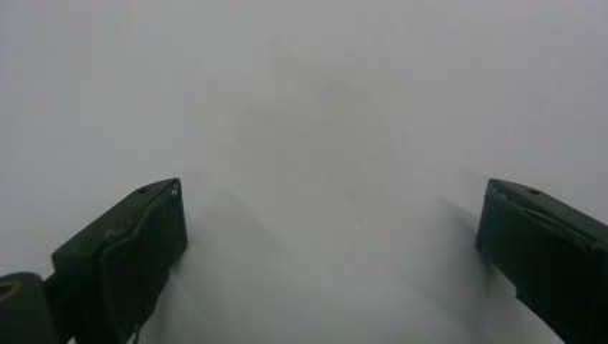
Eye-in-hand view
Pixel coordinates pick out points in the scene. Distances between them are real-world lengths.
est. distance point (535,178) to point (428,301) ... 7 centimeters
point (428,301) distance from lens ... 11 centimeters
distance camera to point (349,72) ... 14 centimeters
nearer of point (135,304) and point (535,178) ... Point (135,304)
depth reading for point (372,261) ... 11 centimeters
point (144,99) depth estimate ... 14 centimeters
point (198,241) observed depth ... 11 centimeters
